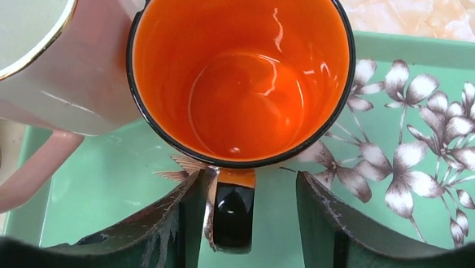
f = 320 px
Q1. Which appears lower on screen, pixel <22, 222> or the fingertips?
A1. In the photo, pixel <22, 222> appears lower than the fingertips.

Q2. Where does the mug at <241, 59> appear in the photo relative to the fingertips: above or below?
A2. In the photo, the mug at <241, 59> is above the fingertips.

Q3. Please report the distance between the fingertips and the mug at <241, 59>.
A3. Measured from the fingertips, the mug at <241, 59> is 2.8 in away.

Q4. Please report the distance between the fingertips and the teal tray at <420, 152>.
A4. Measured from the fingertips, the teal tray is 4.7 in away.

